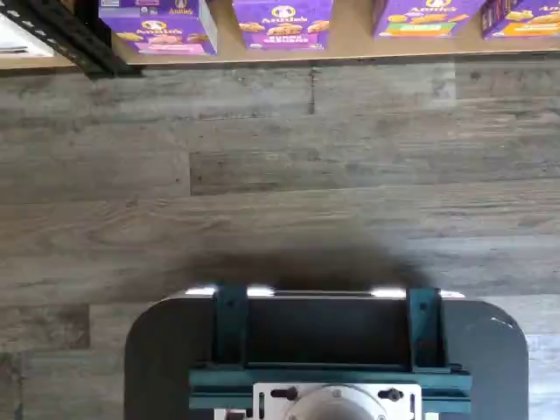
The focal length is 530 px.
Operator: Ranking the spot at column 536, row 385 and the spot at column 291, row 304 by distance from the camera, which comes out farther? Tell me briefly.
Robot: The spot at column 536, row 385 is more distant.
Operator: How far away from the viewer does the spot at column 507, row 332 sit? Tell me briefly.
Robot: Depth: 0.660 m.
Operator: Now determine: the spot at column 185, row 402 or the spot at column 28, row 144, which is farther from the camera? Tell me briefly.
Robot: The more distant is the spot at column 28, row 144.
Operator: Compute the depth of the spot at column 298, row 138 in camera coordinates. Tell me briefly.
Robot: Roughly 0.991 m from the viewpoint.
Operator: What is the Euclidean distance between the spot at column 507, row 332 and the spot at column 185, row 402? Tell me briefly.
Robot: Just about 0.411 m.
Operator: How far does the camera sit from the spot at column 445, row 113? Tell me briefly.
Robot: About 0.986 m.
